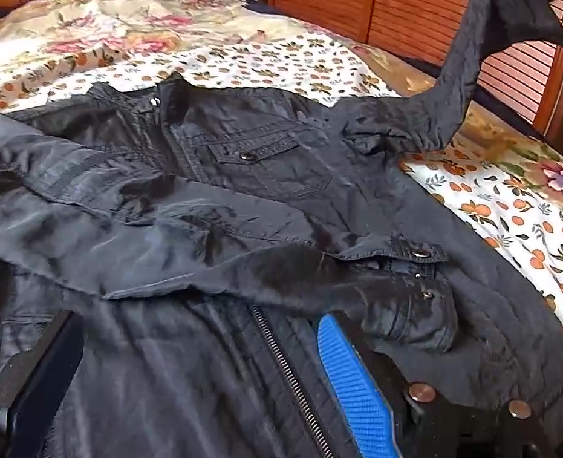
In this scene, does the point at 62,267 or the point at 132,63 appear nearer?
the point at 62,267

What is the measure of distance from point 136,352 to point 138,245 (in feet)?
0.35

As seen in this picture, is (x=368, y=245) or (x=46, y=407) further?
(x=368, y=245)

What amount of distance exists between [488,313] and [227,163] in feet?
1.04

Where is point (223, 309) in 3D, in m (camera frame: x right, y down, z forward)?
(-0.038, 0.055, 0.246)

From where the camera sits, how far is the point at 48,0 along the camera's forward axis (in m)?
1.07

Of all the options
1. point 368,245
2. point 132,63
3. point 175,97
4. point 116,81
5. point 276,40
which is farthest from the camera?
point 276,40

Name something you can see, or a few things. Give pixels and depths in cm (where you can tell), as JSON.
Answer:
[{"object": "sleeve", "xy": [464, 71]}, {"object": "dark navy jacket", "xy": [210, 240], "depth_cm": 28.8}]

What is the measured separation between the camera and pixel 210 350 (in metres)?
0.21

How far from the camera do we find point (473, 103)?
2.236 ft

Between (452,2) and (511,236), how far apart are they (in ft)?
2.45

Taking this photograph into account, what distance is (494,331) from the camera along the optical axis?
0.26m

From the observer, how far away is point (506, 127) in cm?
62.4

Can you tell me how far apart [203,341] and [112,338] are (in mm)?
58

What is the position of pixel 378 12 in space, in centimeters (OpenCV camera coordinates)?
(34.8, -67.8, 102.8)

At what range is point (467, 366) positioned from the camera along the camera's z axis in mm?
230

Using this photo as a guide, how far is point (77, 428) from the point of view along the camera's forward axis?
152 mm

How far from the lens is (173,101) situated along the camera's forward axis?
0.49 m
